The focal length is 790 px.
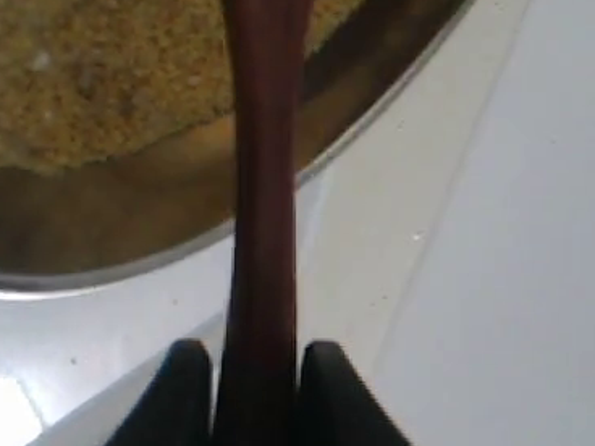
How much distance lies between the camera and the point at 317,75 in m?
0.160

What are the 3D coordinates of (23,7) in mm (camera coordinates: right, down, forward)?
(-39, -31, 111)

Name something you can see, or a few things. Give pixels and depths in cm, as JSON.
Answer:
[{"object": "metal bowl", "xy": [68, 251], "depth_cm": 12.2}, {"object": "wooden spoon", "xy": [262, 125], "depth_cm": 10.5}]

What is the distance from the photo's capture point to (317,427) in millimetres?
94

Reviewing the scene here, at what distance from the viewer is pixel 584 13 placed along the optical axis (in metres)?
0.364

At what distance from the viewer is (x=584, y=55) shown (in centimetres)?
37.5

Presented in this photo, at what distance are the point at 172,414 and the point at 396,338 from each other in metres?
0.545

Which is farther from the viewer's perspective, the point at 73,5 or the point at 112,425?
the point at 112,425

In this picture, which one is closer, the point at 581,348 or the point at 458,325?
the point at 581,348

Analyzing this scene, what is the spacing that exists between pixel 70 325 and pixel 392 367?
43.0 cm

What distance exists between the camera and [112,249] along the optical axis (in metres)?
0.129

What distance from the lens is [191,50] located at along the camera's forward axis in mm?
142

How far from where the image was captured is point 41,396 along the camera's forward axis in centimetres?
27.9

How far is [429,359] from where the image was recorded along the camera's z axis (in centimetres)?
60.4

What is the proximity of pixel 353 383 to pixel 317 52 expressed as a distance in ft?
0.259

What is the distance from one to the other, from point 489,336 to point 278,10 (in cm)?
46.0

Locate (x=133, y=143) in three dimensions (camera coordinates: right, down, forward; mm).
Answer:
(-30, -15, 143)

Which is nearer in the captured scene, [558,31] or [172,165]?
[172,165]
